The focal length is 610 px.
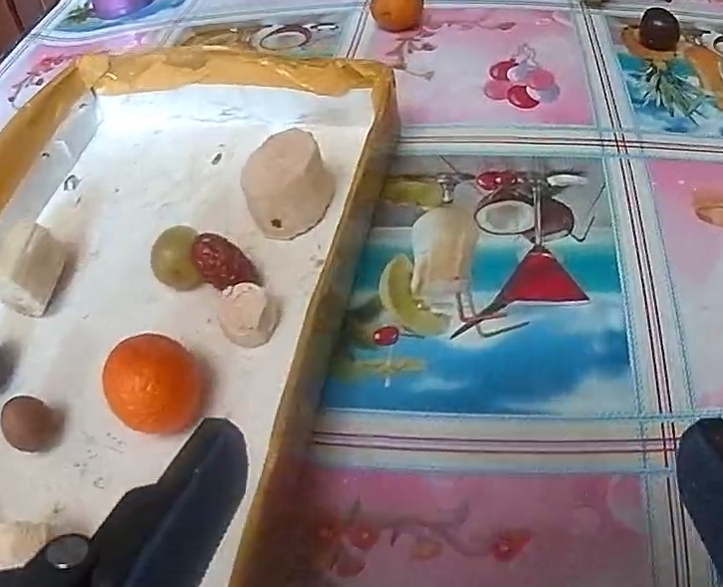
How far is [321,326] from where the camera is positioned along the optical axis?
0.19 meters

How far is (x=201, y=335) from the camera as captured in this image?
23.4cm

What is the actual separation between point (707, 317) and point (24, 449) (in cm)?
26.3

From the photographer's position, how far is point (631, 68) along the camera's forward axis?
30.3cm

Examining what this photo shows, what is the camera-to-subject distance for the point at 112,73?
29.6 centimetres

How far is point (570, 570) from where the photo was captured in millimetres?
162

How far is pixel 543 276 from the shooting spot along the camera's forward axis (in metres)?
0.23

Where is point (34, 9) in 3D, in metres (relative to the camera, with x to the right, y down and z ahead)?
(-0.842, -0.672, 1.247)

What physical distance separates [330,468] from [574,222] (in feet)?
0.46

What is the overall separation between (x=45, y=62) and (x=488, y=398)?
0.42m

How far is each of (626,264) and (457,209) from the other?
0.244 feet

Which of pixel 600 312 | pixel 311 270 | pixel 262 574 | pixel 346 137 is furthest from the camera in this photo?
pixel 346 137

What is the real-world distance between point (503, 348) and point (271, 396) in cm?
8.4

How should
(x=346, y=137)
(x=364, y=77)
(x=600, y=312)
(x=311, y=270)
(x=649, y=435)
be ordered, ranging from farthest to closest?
1. (x=346, y=137)
2. (x=364, y=77)
3. (x=311, y=270)
4. (x=600, y=312)
5. (x=649, y=435)

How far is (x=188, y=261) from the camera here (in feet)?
0.78

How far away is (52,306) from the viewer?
0.835 ft

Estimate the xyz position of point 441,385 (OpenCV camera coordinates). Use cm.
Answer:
(2.7, 3.2, 20.8)

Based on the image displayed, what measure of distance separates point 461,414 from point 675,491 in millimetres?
76

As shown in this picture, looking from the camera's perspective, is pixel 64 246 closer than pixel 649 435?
No

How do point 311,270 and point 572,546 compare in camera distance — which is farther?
point 311,270

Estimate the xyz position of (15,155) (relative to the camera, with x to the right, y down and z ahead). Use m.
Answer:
(-0.178, -0.065, 0.269)

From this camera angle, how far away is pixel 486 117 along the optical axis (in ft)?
0.94

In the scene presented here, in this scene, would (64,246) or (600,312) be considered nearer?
(600,312)
